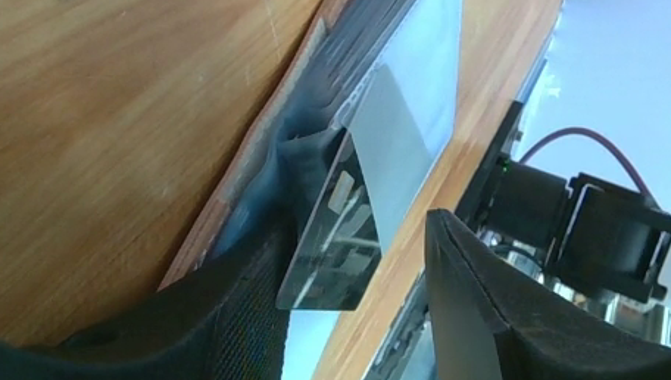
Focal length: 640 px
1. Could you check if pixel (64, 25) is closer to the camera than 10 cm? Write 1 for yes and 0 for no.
1
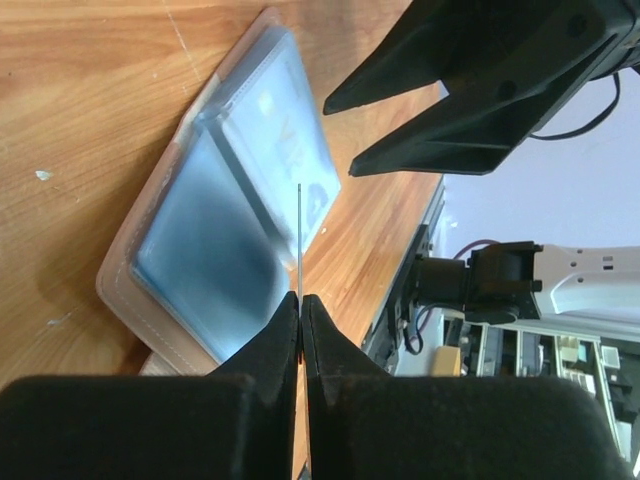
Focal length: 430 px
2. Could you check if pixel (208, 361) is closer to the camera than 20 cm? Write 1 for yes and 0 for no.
1
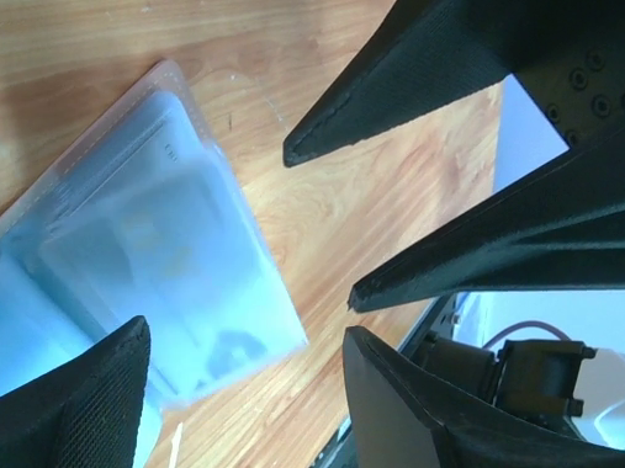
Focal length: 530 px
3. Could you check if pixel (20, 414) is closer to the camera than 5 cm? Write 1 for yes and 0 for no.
0
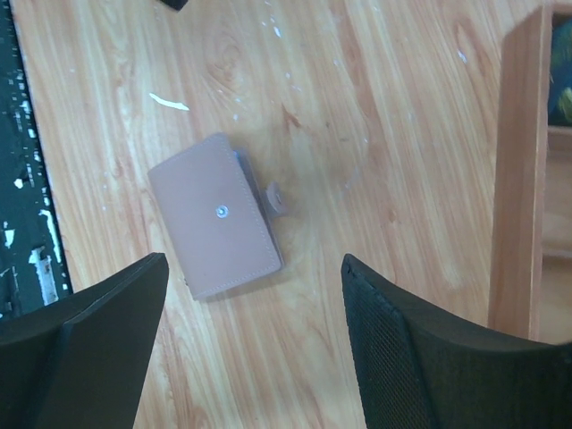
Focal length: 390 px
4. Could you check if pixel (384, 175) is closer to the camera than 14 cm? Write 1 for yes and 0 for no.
0
